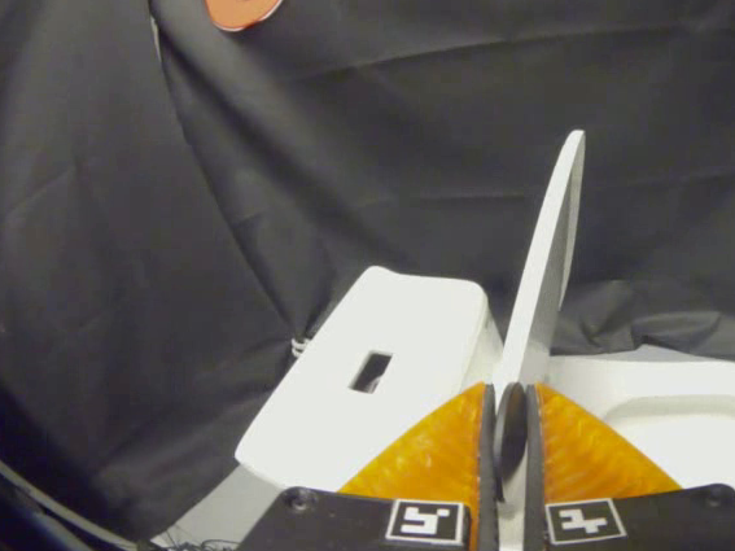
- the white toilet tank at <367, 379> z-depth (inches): 17
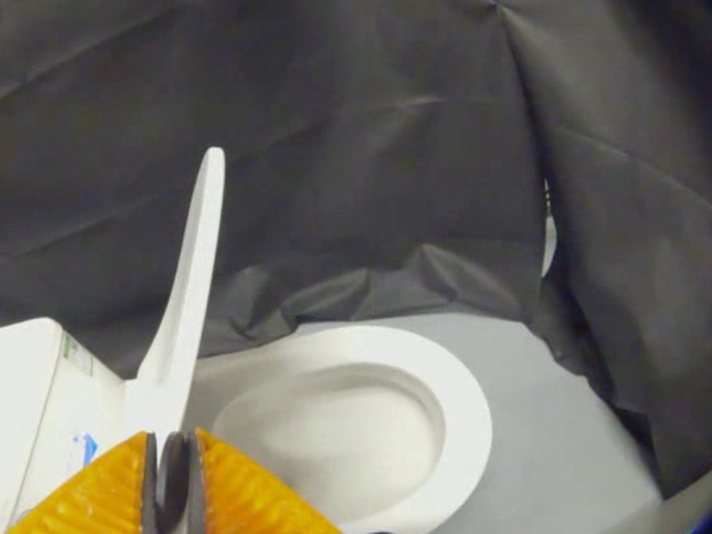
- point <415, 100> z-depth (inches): 35
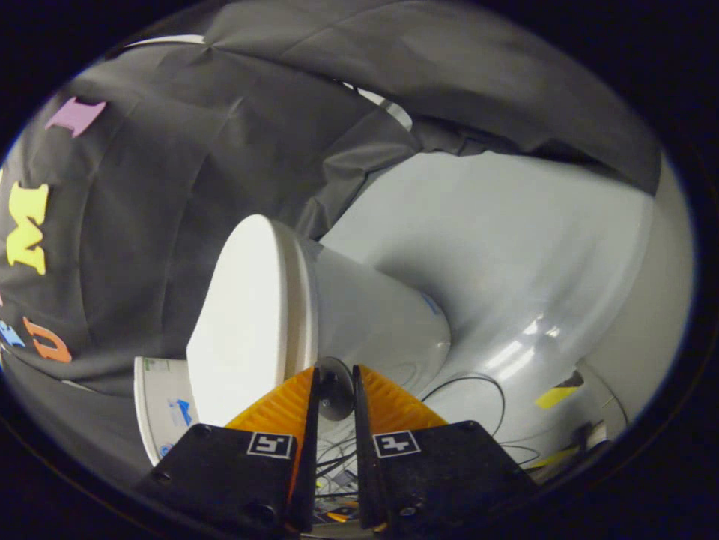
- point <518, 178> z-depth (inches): 16
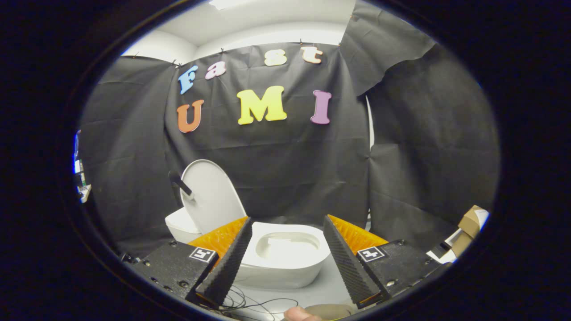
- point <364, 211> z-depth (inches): 41
